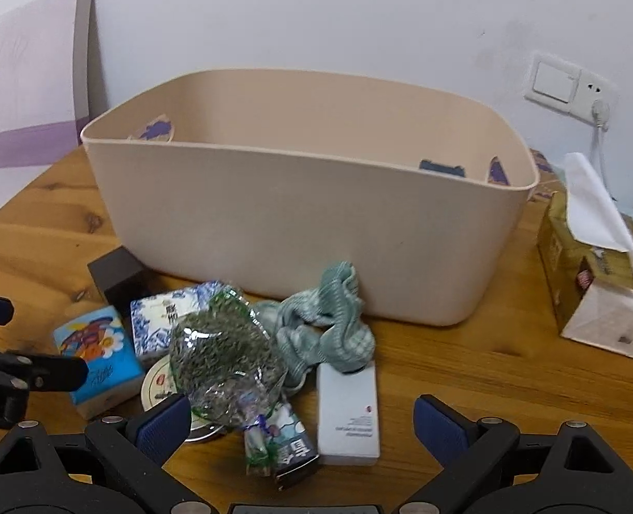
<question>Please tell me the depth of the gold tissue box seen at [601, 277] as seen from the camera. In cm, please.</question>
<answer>Roughly 21.8 cm</answer>
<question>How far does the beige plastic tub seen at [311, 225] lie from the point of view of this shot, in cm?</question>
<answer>Roughly 20.6 cm</answer>
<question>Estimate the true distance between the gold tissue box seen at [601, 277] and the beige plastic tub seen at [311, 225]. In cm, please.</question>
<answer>Roughly 20.5 cm</answer>
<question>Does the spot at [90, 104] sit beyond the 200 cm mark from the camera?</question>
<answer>No</answer>
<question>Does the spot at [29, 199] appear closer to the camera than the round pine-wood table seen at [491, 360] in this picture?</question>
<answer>No</answer>
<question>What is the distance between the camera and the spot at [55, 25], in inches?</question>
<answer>Roughly 20.5 in</answer>
